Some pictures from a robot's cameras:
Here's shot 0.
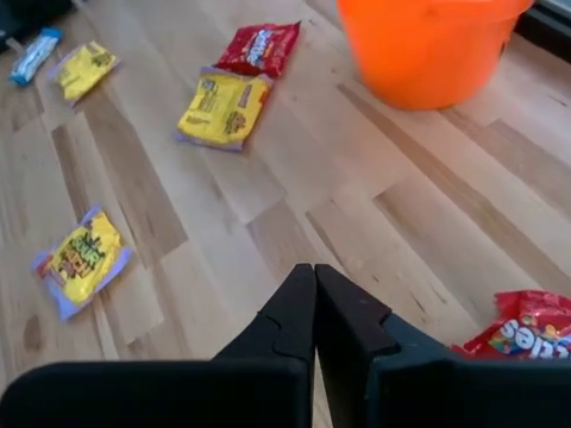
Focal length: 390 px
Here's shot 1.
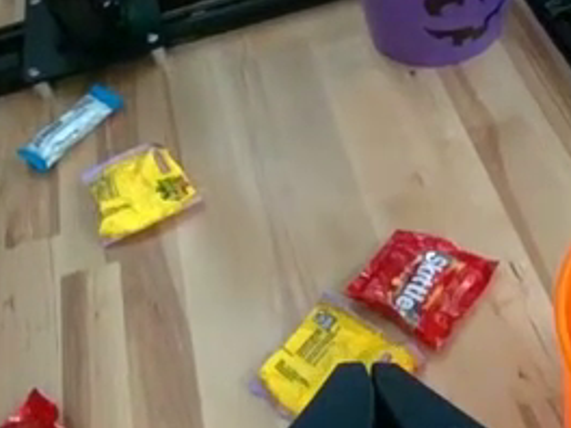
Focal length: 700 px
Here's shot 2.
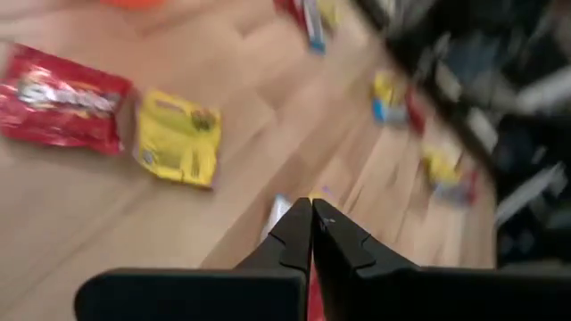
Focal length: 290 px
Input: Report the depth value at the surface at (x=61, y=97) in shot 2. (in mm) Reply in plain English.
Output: Relative to the camera, the surface at (x=61, y=97) in shot 2 sits at a depth of 199 mm.
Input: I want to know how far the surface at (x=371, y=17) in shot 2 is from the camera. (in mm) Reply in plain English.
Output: The surface at (x=371, y=17) in shot 2 appears at a camera distance of 578 mm.
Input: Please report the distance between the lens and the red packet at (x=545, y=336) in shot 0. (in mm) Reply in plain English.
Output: Along the camera's viewing axis, the red packet at (x=545, y=336) in shot 0 is 208 mm out.
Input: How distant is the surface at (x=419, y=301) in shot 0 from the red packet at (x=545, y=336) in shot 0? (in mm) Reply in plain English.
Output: Between the red packet at (x=545, y=336) in shot 0 and the surface at (x=419, y=301) in shot 0, the distance is 68 mm.
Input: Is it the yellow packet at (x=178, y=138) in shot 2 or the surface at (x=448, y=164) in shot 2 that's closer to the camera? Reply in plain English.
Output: Comparing the yellow packet at (x=178, y=138) in shot 2 with the surface at (x=448, y=164) in shot 2, the nearer to the camera is the yellow packet at (x=178, y=138) in shot 2.
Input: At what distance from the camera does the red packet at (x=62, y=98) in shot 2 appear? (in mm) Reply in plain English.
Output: The scene depth at the red packet at (x=62, y=98) in shot 2 is 199 mm.
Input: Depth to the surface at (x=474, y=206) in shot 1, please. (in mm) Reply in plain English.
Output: The estimated depth of the surface at (x=474, y=206) in shot 1 from the camera is 475 mm.
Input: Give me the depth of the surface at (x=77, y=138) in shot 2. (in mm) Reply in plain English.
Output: The camera is separated from the surface at (x=77, y=138) in shot 2 by 195 mm.
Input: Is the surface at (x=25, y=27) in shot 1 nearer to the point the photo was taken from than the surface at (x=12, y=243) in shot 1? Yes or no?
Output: No
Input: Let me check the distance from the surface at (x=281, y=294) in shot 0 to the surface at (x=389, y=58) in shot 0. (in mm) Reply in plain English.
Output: A string stretched from the surface at (x=281, y=294) in shot 0 to the surface at (x=389, y=58) in shot 0 would measure 232 mm.
